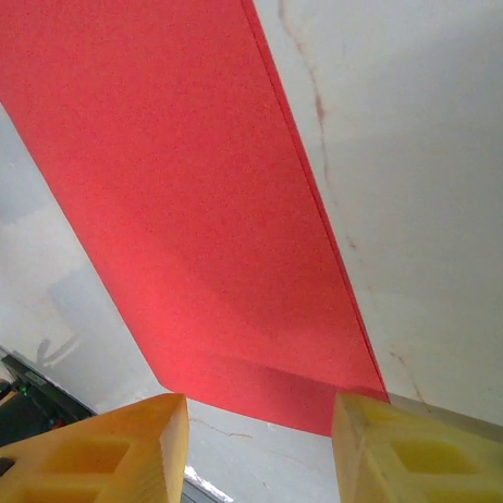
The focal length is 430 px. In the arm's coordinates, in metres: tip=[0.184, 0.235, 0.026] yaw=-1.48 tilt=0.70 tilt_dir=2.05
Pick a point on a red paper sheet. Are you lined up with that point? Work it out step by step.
Red paper sheet: pixel (146, 108)
Spot straight below the gripper: (301, 366)
Offset right in the picture ≈ -0.041 m
Offset up in the picture ≈ 0.053 m
Picture right, in the arm's axes = (cos(yaw), sin(yaw)) = (cos(-1.48), sin(-1.48)) = (0.091, -0.996)
Picture up, in the arm's axes = (-sin(yaw), cos(yaw)) = (0.996, 0.091)
Move = offset right * picture right + offset up * picture up = -0.041 * (0.091, -0.996) + 0.053 * (0.996, 0.091) = (0.049, 0.046) m
Target = tip + move = (0.184, 0.235) + (0.049, 0.046) = (0.233, 0.281) m
Length of the move = sqrt(0.049^2 + 0.046^2) = 0.067 m
Lined up (within 0.02 m)? 0.067 >= 0.02, so no
